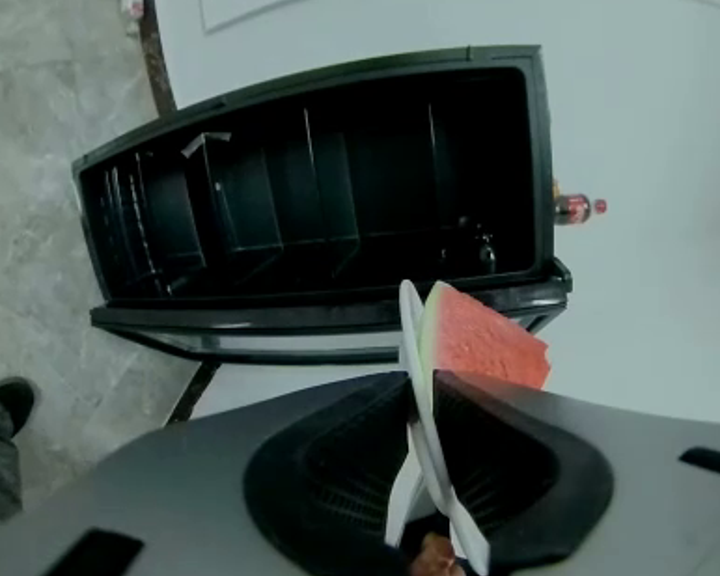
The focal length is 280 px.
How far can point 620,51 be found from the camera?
38.6 centimetres

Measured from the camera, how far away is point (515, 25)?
44.4cm

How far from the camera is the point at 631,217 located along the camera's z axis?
2.083 ft

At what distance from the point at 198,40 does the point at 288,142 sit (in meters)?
0.487

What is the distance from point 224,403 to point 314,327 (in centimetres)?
64.5

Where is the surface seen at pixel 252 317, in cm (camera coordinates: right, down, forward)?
(-18.5, 5.4, 49.8)

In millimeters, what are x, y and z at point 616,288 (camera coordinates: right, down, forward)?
(871, 41, 735)

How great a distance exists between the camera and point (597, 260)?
734mm

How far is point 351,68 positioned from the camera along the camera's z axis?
0.339 meters

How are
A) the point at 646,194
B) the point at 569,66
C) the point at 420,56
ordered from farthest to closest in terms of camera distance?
the point at 646,194
the point at 569,66
the point at 420,56

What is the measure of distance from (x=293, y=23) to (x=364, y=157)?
0.439 meters

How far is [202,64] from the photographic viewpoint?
664 millimetres

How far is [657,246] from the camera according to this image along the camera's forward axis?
2.149 ft

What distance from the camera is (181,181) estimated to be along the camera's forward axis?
26.28 inches

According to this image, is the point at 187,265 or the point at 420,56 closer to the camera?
the point at 420,56

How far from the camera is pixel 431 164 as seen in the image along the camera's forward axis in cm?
60.7

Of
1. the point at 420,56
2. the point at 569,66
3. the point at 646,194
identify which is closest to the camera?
the point at 420,56

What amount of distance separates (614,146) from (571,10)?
0.421 m

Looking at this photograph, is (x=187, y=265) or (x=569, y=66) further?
(x=187, y=265)

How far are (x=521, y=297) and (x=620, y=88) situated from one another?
742 mm

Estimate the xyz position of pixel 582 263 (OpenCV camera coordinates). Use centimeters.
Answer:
(73.1, -5.3, 75.3)

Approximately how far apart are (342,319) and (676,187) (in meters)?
1.130
